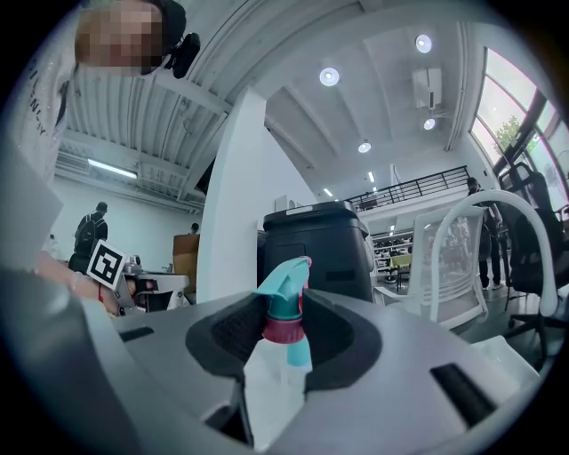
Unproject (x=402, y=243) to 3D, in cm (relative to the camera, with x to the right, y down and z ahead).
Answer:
(468.2, 67.7, 424.3)

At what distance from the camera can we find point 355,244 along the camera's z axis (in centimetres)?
54.0

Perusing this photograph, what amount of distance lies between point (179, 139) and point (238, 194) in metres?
2.18

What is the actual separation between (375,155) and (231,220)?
637.7 cm

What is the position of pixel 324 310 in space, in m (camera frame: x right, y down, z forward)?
(0.026, 0.053, 0.073)

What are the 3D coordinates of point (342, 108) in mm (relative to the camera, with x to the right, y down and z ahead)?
(1970, -3887, 3392)

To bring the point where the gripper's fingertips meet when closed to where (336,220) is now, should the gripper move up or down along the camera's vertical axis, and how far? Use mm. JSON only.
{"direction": "up", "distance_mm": 76}

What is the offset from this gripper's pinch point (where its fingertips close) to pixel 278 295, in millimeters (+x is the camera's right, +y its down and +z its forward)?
(3, 0, -11)

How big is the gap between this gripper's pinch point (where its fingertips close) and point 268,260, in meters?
0.61

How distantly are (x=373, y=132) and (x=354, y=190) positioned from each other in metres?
2.60

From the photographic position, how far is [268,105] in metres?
3.33

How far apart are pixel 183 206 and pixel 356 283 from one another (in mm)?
4130

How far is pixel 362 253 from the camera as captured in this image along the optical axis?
53.5cm

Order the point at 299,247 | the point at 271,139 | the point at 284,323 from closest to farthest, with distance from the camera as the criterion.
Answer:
1. the point at 284,323
2. the point at 299,247
3. the point at 271,139

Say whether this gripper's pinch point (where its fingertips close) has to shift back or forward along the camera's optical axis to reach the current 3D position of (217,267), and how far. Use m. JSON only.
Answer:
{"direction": "forward", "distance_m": 0.396}

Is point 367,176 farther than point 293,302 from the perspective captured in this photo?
Yes

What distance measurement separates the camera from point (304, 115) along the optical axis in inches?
146.88

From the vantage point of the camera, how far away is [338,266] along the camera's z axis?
53.0 centimetres

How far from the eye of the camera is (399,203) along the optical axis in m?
4.32

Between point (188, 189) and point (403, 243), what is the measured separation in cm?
722.1

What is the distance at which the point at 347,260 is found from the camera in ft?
1.72

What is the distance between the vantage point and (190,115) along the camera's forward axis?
4.309 feet

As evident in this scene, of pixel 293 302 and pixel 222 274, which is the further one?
pixel 222 274

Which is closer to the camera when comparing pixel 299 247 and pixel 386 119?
pixel 299 247

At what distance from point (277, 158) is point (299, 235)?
254.5cm

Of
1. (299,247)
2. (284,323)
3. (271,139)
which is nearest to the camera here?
(284,323)

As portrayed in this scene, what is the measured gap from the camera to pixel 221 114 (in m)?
1.22
